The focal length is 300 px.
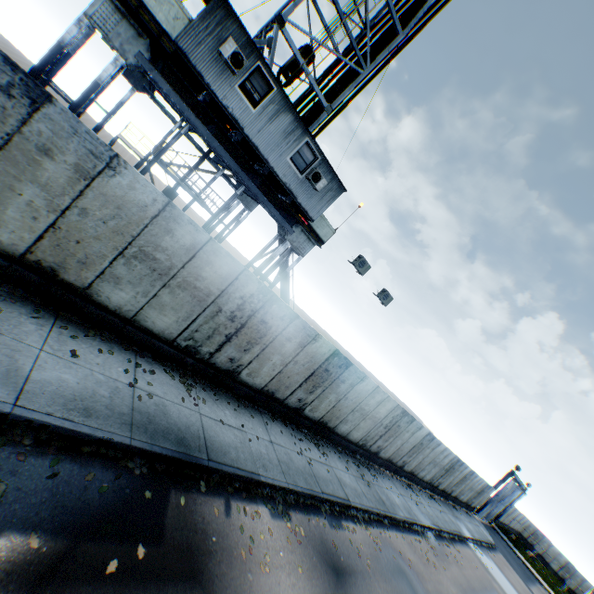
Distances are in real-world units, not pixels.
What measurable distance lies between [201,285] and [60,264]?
9.57 ft

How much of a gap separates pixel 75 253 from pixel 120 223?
1.12 metres

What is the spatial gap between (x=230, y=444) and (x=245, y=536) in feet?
6.80

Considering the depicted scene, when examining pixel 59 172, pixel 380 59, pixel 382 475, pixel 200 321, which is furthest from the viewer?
pixel 382 475

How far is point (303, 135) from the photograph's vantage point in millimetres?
10398

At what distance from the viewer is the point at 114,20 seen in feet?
27.3

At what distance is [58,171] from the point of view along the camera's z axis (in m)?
5.54

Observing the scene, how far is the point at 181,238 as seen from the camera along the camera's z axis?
696 centimetres

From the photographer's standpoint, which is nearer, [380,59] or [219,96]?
[219,96]

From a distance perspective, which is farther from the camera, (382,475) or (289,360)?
(382,475)

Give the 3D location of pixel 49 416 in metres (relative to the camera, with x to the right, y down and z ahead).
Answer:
(-3.86, 1.86, 4.63)

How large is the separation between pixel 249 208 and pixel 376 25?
508 inches

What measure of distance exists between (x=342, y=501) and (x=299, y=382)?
165 inches

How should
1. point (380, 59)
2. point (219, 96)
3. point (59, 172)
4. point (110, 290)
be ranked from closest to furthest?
point (59, 172) → point (110, 290) → point (219, 96) → point (380, 59)

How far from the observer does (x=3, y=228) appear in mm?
5609

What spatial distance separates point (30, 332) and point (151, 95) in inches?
648

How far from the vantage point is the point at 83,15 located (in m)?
8.06

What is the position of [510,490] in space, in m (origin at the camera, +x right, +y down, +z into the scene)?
(23.89, 21.71, 33.31)

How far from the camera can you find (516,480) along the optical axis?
33.9m

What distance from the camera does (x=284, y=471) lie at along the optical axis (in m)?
8.74

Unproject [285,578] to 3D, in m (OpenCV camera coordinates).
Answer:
(-0.24, 5.75, 6.06)

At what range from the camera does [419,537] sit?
13836 mm

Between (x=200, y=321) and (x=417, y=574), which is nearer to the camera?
(x=200, y=321)
